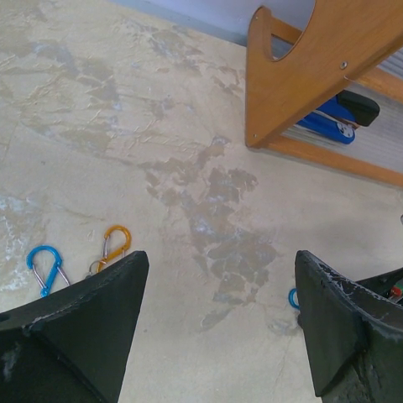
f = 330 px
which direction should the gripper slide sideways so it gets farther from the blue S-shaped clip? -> right
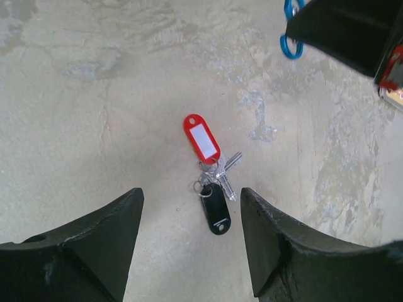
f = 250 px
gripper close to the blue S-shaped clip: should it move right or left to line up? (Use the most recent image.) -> right
